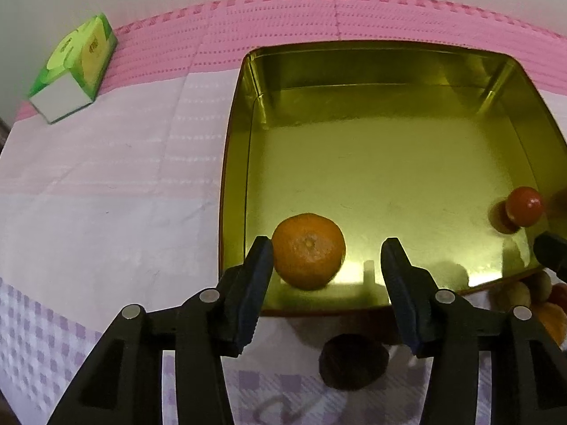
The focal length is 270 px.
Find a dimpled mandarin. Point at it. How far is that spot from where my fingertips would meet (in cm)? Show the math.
Where the fingertips would meet: at (323, 243), depth ≈ 13.1 cm
Dimpled mandarin: at (309, 251), depth ≈ 13.5 cm
Forward = object depth - fingertip depth = 13.5 - 13.1 = 0.4 cm
Right of the fingertips ≈ -0.7 cm
Down from the fingertips ≈ 0.6 cm
Total distance = sqrt(forward^2 + right^2 + down^2) = sqrt(0.4^2 + (-0.7)^2 + 0.6^2) = 1.0 cm
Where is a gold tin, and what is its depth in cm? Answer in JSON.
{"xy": [414, 57], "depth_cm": 20.1}
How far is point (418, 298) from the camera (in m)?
0.076
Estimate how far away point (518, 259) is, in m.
0.159
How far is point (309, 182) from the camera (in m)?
0.188
